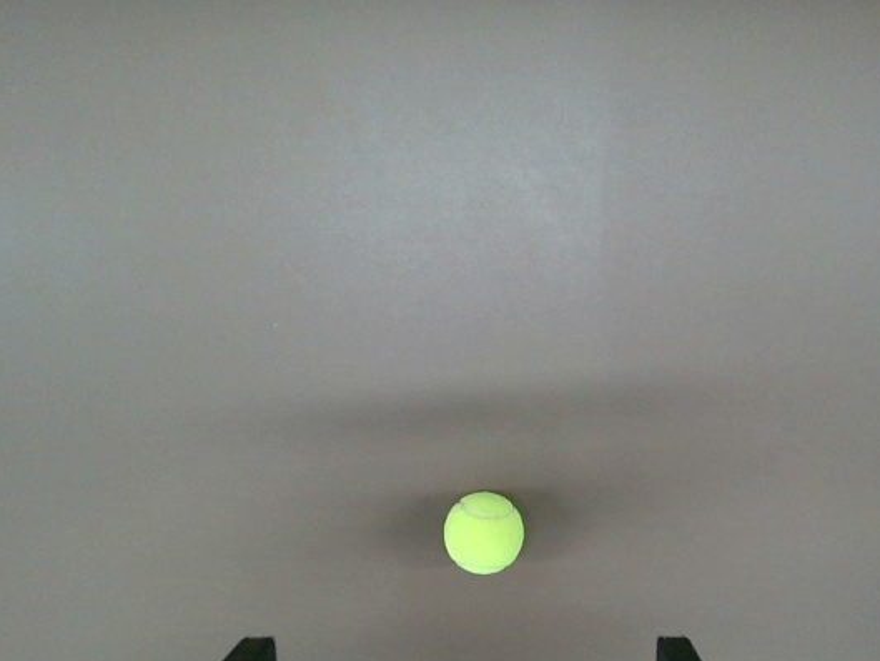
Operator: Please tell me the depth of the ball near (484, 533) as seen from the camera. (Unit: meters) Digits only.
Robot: 0.481
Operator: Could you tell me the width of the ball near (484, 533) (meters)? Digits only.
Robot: 0.062
